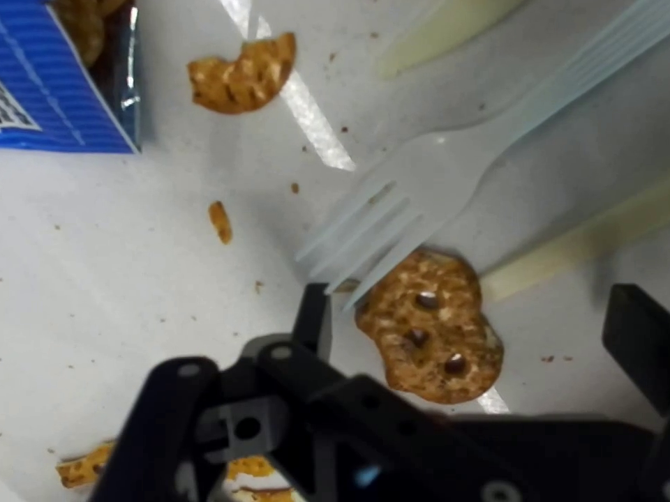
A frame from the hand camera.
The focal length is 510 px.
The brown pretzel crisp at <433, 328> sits 0.17 m from the camera.
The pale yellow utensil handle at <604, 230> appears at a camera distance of 0.15 m.
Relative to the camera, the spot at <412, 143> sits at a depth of 0.15 m.
